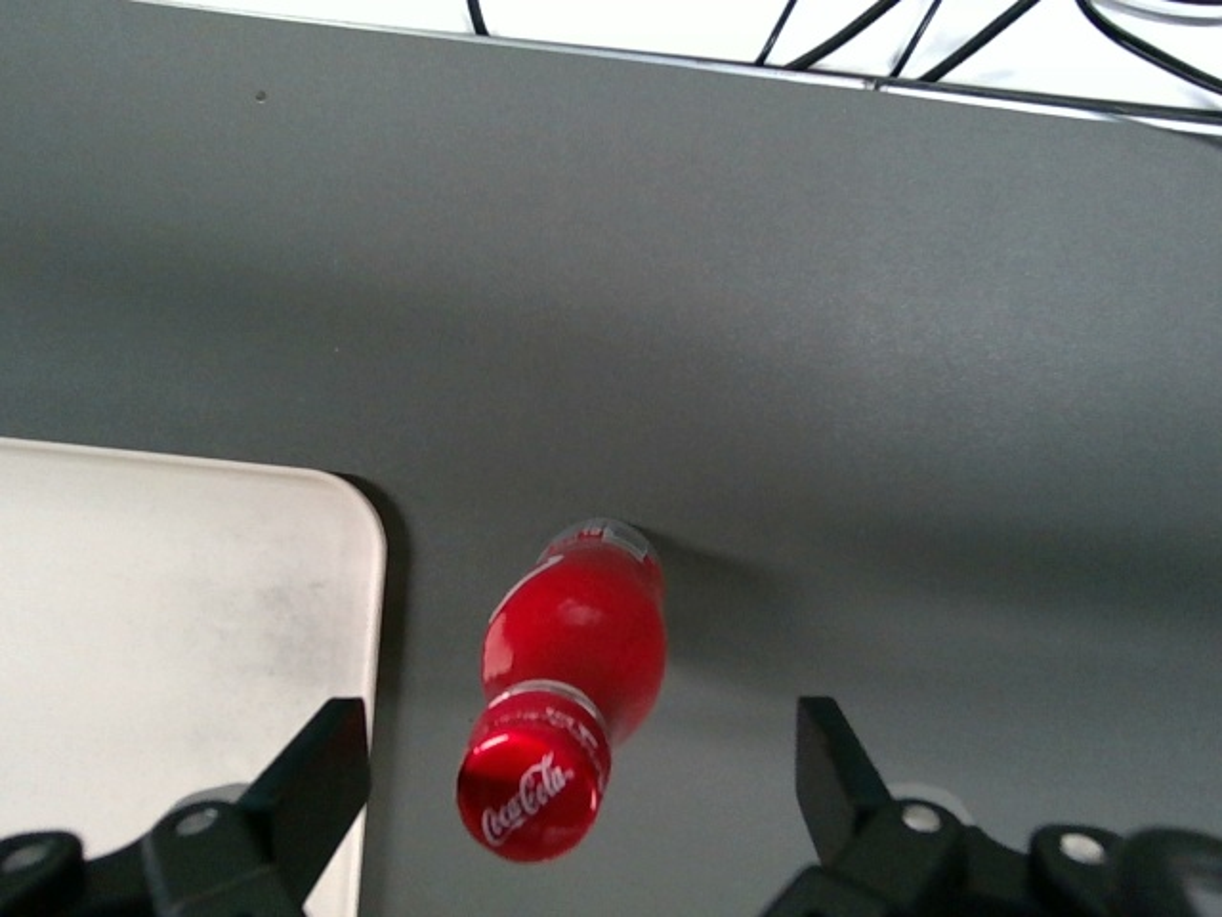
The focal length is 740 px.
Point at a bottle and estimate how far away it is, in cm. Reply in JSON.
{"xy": [575, 640], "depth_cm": 16.8}
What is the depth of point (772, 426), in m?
0.309
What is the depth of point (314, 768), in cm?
11.6
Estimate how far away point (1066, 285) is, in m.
0.305
